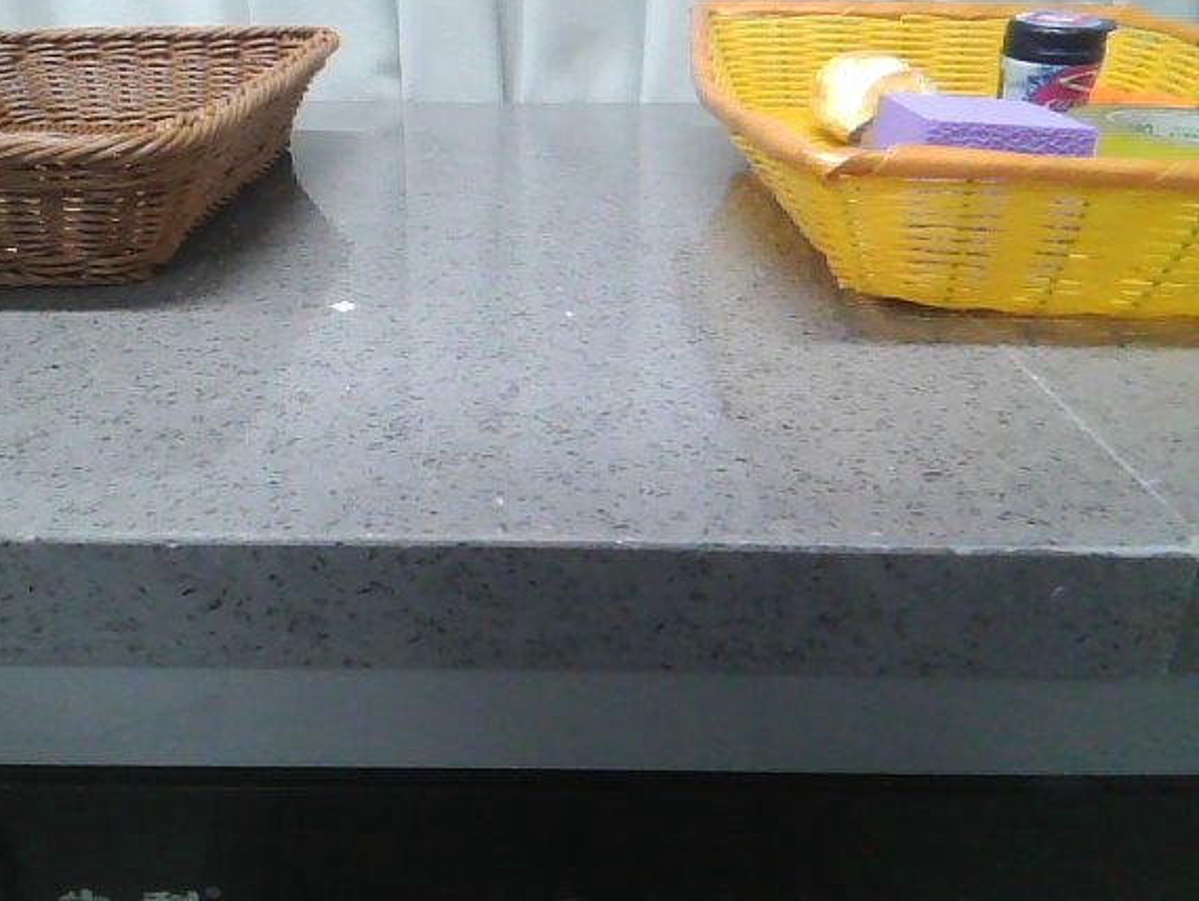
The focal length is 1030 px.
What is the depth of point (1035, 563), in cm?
24.9
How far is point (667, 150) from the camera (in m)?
0.846
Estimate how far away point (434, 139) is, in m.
0.844
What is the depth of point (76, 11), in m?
0.832
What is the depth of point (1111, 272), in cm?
35.2
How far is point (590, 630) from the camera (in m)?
0.259
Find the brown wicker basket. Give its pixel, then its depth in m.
(219, 104), 0.669 m
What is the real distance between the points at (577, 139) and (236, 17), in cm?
28.7
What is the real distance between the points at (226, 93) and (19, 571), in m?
0.482
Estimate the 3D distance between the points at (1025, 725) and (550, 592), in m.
0.149
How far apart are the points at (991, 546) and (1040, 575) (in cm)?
1.4
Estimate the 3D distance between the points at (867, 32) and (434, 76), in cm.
33.4
